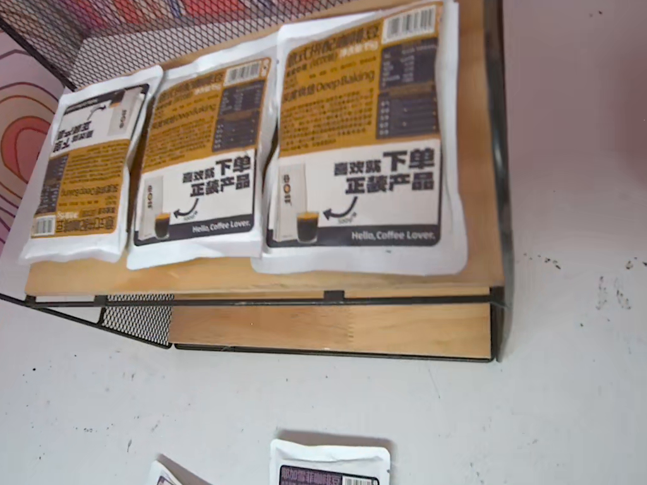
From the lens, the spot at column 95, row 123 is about 11in away.
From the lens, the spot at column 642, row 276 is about 12in away.
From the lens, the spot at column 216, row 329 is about 15in away.
